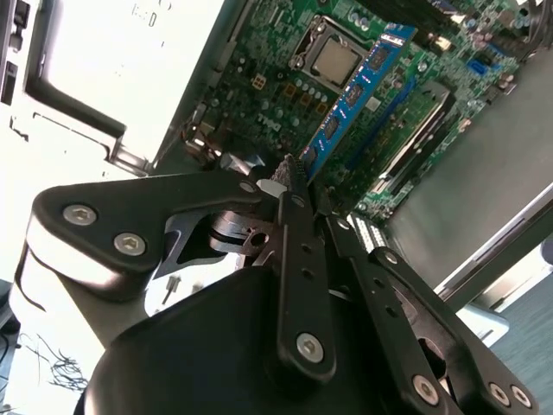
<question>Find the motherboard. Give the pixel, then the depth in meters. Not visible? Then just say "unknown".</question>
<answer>(276, 95), 0.340 meters</answer>
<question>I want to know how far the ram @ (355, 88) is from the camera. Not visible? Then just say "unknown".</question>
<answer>0.153 meters</answer>
